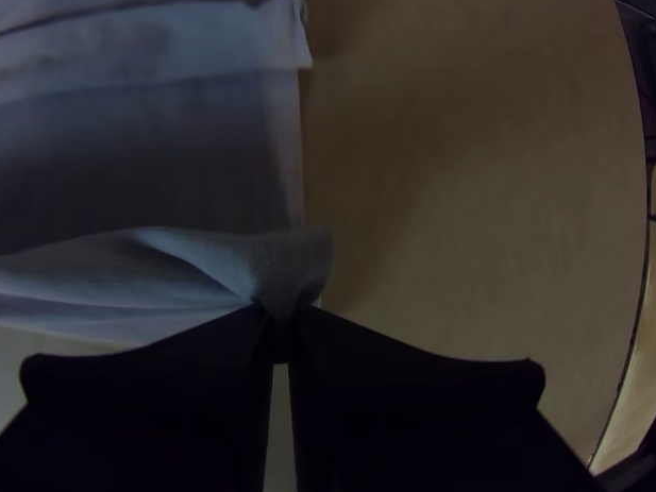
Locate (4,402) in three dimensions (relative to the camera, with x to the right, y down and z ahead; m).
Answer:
(-0.239, 0.131, 0.178)

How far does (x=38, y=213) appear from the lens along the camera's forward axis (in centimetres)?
15.9

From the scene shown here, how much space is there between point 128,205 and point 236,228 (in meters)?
0.059

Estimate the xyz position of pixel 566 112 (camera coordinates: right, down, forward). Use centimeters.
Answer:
(16.0, -8.2, 19.1)

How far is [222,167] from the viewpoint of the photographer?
170 mm

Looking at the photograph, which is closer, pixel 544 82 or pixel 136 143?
pixel 136 143

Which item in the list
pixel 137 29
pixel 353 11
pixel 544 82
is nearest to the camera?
pixel 137 29

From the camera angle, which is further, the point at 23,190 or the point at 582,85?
the point at 582,85

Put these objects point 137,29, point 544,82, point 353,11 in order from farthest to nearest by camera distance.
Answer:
point 544,82 → point 353,11 → point 137,29

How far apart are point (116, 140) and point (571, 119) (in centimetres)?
27.6

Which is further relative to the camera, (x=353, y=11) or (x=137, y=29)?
(x=353, y=11)

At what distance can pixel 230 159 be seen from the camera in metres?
0.170

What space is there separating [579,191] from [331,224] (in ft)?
0.568

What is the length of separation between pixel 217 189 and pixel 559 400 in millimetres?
301

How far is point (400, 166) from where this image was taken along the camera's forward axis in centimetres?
18.3

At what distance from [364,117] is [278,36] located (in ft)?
0.193

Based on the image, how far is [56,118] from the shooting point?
0.150m

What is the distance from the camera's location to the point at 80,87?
14.9 centimetres

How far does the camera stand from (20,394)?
17.9cm

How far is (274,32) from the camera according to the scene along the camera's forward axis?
144mm

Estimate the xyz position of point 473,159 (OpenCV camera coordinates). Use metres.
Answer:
(0.082, -0.046, 0.188)

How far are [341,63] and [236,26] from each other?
0.056 metres

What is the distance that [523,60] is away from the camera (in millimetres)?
181
